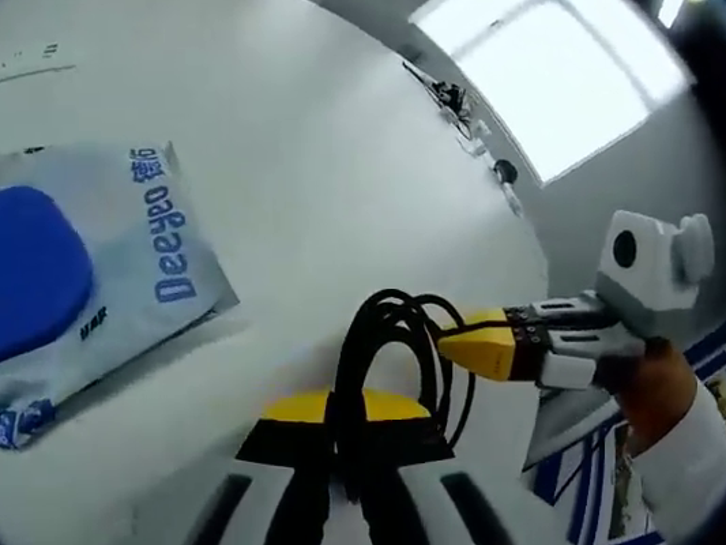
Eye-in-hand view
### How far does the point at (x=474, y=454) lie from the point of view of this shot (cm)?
Looks like 22.5 cm.

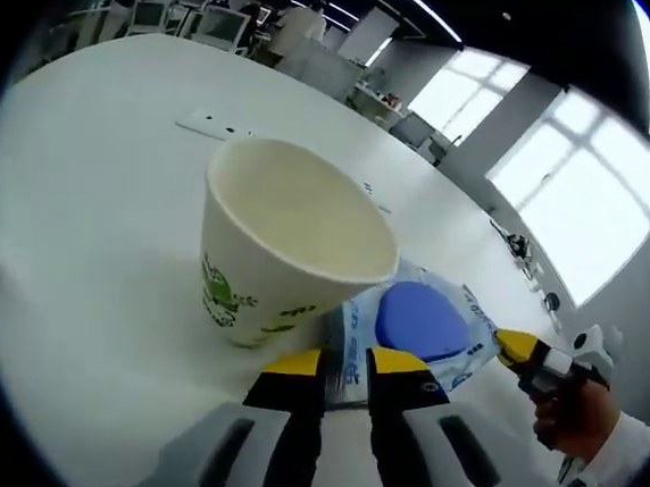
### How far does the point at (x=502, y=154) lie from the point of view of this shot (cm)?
Looks like 196.2 cm.

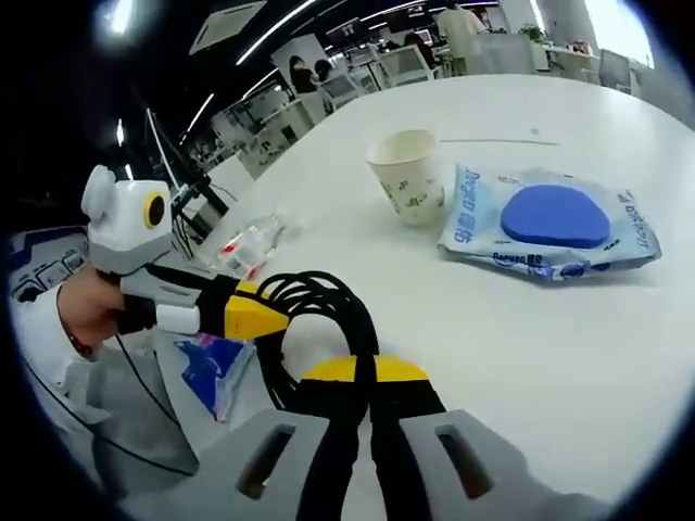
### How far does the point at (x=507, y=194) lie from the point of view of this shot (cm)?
Looks like 18.8 cm.

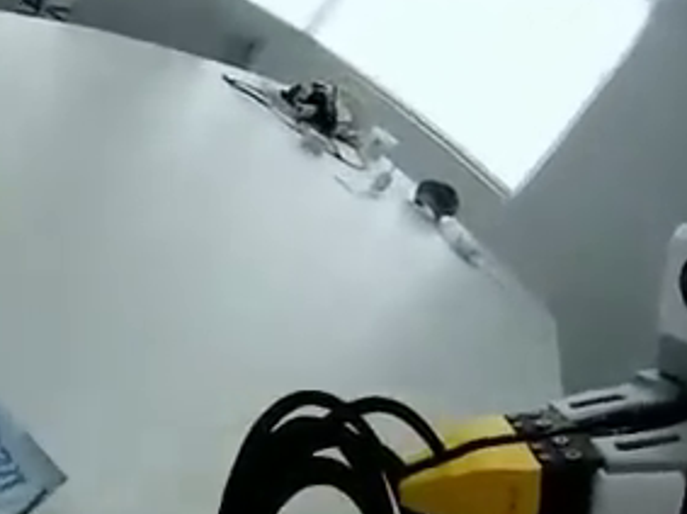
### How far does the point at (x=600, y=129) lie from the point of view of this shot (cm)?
Looks like 181.5 cm.

